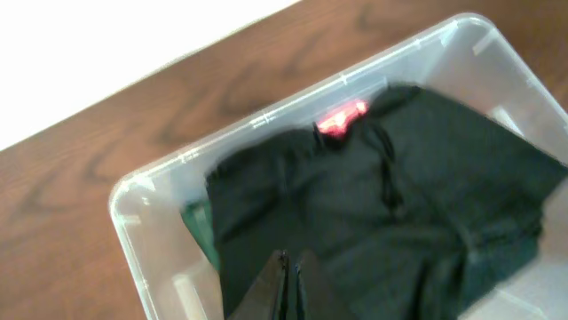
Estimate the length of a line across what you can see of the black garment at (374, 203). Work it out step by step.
Actual size ≈ 30.7 cm
Edge pixels: (211, 203), (541, 203)
Apparent size = 541 - 211 = 330 px
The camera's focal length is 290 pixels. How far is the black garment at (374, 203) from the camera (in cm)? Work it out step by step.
Depth = focal length × actual size / apparent size = 290 × 30.7 / 330 = 27.0 cm
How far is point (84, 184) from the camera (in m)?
0.387
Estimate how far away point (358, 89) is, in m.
0.288
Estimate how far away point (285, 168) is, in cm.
27.8
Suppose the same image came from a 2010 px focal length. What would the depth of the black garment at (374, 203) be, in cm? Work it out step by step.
Depth = focal length × actual size / apparent size = 2010 × 30.7 / 330 = 187.0 cm
